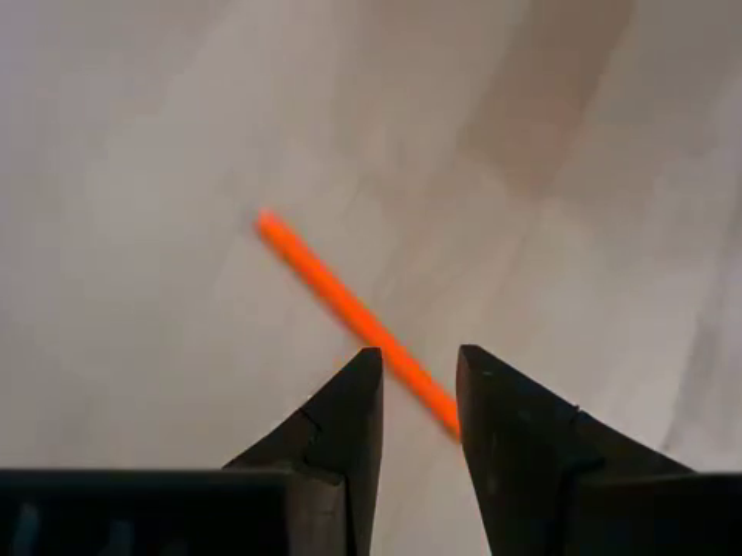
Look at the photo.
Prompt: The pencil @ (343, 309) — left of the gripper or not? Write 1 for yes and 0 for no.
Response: 1

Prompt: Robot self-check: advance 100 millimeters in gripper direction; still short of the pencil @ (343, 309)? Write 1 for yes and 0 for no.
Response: 0

